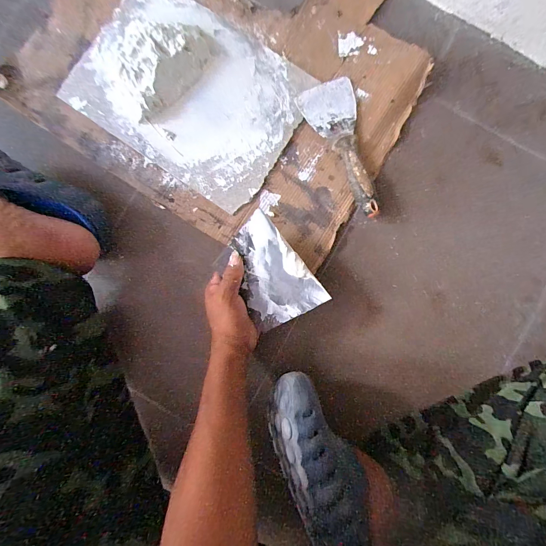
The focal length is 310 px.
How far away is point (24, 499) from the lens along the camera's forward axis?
0.875 feet

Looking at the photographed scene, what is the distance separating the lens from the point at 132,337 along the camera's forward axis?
437 millimetres

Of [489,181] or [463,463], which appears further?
[489,181]

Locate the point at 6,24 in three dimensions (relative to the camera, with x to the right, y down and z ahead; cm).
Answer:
(-41.9, -39.0, 48.5)

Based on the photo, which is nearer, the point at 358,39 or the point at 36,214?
the point at 36,214

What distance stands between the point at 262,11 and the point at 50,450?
24.99 inches

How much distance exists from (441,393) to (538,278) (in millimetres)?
225

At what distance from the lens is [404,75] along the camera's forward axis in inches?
18.07

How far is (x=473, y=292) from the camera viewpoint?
1.506 feet

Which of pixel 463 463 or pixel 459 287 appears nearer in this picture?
pixel 463 463

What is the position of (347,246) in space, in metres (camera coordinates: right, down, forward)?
(0.109, -0.039, 0.454)

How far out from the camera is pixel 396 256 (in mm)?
458

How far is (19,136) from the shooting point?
442 millimetres

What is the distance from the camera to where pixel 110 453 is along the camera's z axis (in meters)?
0.361

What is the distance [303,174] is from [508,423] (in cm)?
42.6

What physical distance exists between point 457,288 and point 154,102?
521 mm

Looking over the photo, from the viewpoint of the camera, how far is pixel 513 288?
1.513 feet

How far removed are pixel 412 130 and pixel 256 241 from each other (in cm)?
29.5

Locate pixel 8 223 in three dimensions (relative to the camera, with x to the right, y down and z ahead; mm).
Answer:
(-300, -56, 350)

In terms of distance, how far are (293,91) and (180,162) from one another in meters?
0.200

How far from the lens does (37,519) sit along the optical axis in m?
0.268
